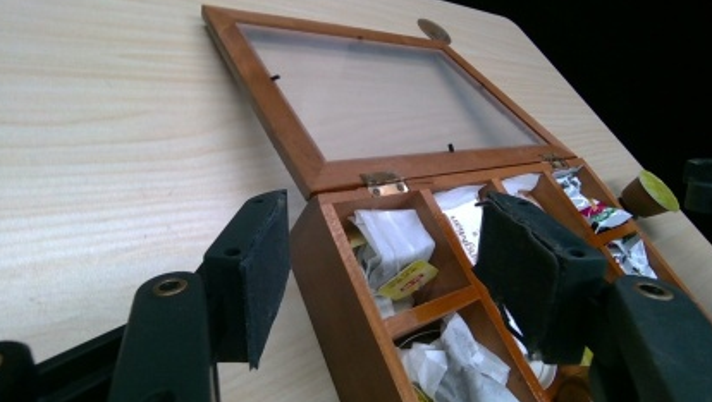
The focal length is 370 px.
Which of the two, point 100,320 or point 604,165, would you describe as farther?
point 604,165

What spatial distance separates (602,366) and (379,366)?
0.304ft

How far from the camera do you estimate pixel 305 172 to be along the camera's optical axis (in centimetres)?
18.2

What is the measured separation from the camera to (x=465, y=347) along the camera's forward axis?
0.553 feet

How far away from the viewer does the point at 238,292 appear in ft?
0.230

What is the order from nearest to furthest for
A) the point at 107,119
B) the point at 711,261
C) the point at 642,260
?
the point at 107,119
the point at 642,260
the point at 711,261

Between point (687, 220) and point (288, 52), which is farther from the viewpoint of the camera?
point (687, 220)

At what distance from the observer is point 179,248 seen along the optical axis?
7.15 inches

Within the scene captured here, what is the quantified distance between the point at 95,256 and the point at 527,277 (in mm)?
174

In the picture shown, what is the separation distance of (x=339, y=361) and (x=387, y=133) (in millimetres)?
163

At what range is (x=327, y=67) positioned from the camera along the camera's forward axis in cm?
29.6

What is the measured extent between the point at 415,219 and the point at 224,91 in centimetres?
15.6

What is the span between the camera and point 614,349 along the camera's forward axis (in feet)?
0.209

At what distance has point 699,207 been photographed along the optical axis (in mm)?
306

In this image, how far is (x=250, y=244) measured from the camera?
7.4 cm

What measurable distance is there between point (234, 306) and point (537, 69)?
0.597 meters

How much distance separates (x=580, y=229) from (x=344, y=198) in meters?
0.183

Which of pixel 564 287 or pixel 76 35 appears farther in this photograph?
pixel 76 35

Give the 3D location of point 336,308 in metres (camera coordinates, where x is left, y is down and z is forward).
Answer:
(0.009, 0.048, 0.167)

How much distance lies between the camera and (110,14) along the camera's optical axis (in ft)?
0.814

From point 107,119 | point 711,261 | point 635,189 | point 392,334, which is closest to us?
point 392,334

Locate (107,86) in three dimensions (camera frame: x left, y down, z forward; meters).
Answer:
(0.145, -0.067, 0.215)

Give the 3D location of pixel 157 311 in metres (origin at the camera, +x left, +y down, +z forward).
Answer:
(0.033, 0.018, 0.061)
